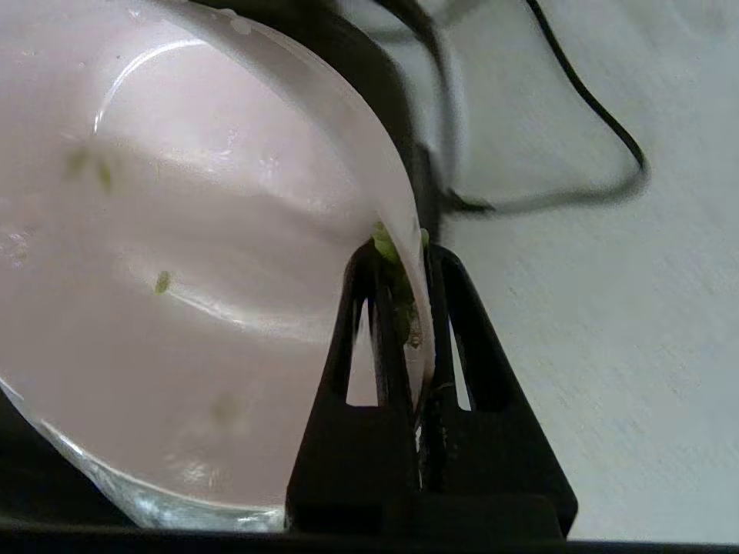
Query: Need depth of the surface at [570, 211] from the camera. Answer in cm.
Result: Looks like 40.3 cm.
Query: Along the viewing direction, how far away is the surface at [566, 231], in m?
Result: 0.403 m, roughly.
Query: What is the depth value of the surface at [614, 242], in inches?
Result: Estimated at 15.6 in.
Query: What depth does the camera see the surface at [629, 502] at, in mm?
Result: Roughly 379 mm.
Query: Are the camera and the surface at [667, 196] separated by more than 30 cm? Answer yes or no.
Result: Yes
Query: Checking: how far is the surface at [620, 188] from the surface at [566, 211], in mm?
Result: I'd say 45 mm.
